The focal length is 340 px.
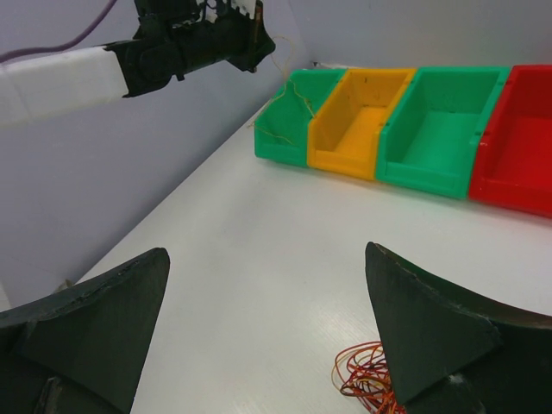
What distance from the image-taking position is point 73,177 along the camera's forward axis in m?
0.612

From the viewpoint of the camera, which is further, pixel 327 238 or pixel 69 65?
pixel 327 238

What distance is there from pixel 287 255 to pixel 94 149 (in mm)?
405

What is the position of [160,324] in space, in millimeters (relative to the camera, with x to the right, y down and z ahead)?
(-180, 178, 523)

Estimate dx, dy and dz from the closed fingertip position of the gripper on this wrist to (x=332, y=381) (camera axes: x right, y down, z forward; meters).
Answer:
(0.066, 0.171, 0.224)

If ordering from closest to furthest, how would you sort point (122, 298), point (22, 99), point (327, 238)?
point (122, 298) < point (22, 99) < point (327, 238)

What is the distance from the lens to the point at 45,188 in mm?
591

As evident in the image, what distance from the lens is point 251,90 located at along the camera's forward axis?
75.9 centimetres

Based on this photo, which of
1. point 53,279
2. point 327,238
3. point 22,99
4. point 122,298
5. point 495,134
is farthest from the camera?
point 53,279

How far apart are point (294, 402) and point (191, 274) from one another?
0.264 m

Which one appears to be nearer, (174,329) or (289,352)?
(289,352)

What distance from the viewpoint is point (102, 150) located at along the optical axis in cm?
62.2

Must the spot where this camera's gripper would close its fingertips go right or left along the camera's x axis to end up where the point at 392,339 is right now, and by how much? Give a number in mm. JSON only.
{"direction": "right", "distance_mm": 44}

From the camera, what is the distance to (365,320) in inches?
15.71

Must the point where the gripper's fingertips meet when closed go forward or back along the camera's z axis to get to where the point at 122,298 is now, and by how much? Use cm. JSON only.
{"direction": "back", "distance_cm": 4.5}

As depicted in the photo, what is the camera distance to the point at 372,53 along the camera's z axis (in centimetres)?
66.8

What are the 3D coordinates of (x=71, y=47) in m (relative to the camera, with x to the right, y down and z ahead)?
(-0.324, -0.254, 0.527)

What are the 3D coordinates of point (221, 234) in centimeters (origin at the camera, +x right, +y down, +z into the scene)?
(-9.7, 4.3, 58.7)

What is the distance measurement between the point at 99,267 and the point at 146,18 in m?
0.488

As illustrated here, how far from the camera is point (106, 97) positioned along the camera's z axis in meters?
0.376

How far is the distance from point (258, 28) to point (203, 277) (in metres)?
0.383

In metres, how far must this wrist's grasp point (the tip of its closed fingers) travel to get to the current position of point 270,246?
0.378

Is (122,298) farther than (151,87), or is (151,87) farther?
(151,87)

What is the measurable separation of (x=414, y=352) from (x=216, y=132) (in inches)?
27.97

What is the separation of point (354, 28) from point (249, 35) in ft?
0.899

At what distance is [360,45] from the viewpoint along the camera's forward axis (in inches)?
26.63

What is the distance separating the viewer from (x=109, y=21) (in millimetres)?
545
